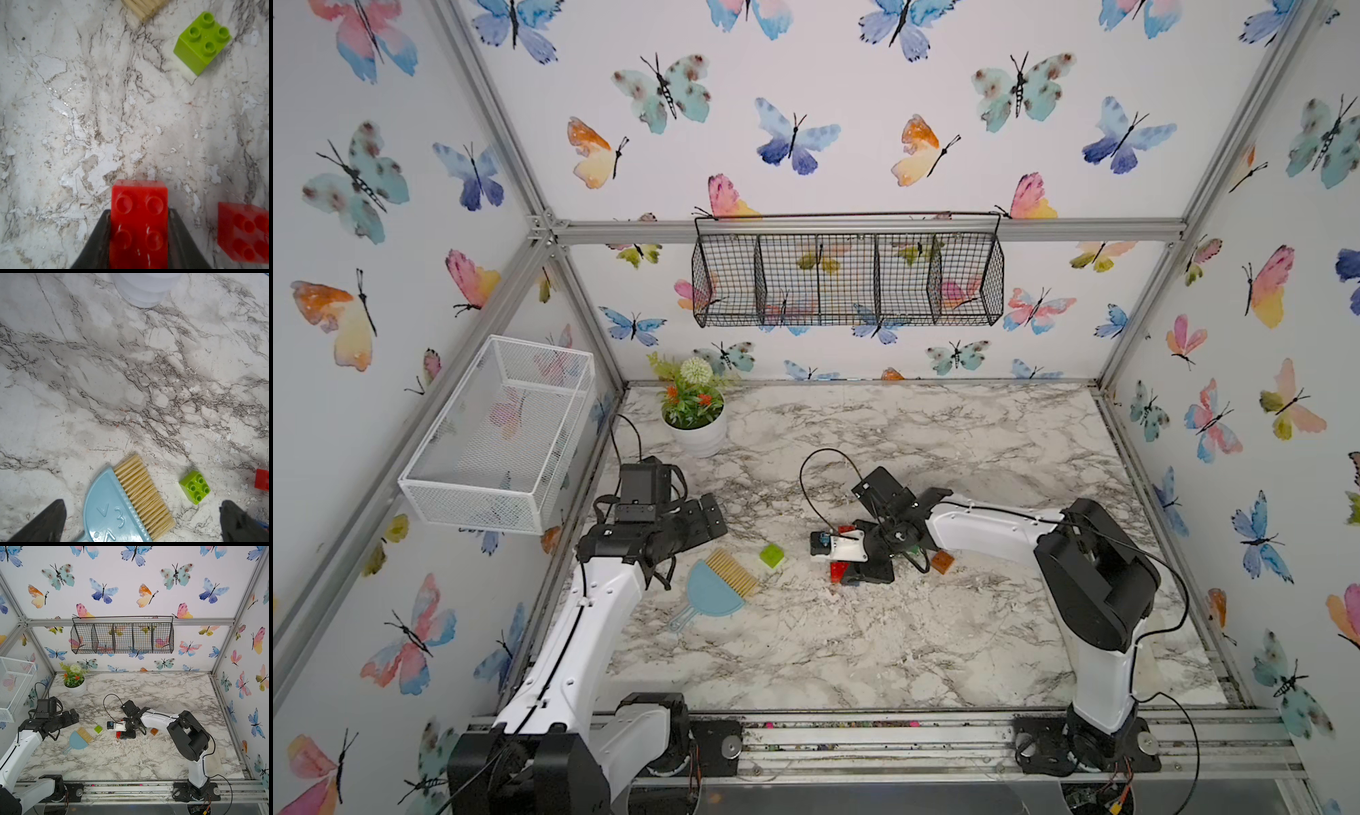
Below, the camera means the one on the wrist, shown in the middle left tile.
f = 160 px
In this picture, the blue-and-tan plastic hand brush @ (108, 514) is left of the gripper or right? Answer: Pretty sure it's left.
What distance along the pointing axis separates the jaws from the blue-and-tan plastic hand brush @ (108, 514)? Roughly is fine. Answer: That'd be 0.07 metres.
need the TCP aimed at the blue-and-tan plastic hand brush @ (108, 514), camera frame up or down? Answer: Down, as the camera sees it.
